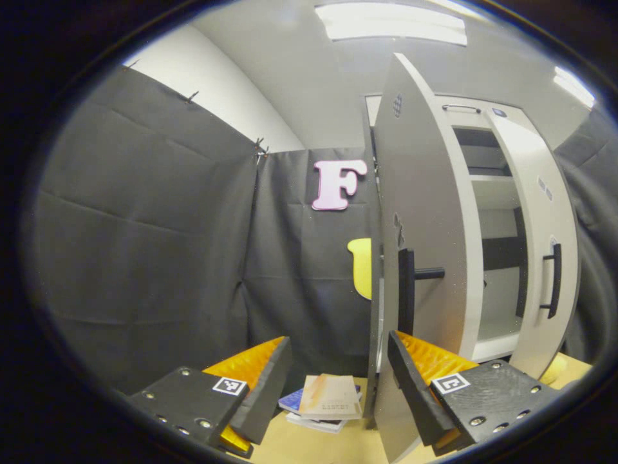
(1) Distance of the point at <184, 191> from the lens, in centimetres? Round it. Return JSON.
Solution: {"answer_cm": 77}
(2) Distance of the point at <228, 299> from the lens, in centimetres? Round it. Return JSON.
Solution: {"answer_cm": 87}
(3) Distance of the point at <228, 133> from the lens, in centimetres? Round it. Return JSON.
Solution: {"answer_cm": 107}
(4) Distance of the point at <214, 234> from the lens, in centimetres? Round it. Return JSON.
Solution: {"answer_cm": 89}
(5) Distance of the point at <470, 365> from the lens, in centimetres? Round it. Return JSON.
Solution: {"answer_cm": 6}
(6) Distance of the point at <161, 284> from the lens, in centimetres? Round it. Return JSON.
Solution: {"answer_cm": 59}
